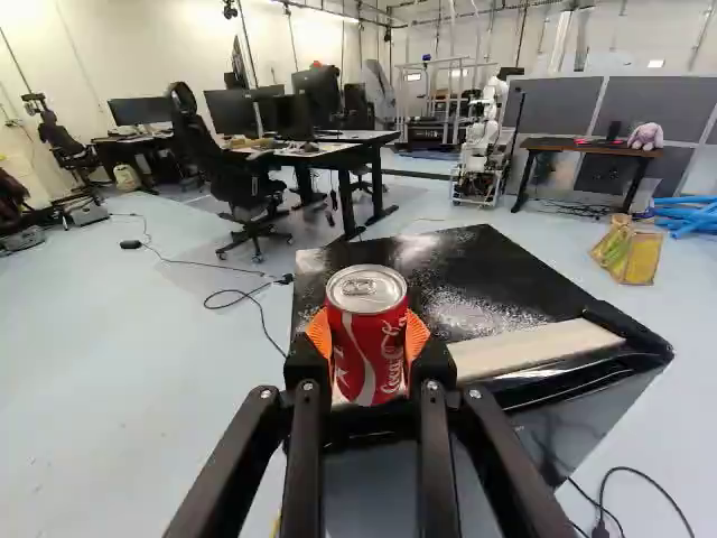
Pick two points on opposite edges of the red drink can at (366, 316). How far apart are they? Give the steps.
Real size ~ 11.2 cm
Opposite edges: (366, 265), (366, 405)
Size in the image = 405 - 265 = 140 px
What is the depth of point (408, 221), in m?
2.74
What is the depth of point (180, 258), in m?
2.28
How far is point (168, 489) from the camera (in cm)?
87.5
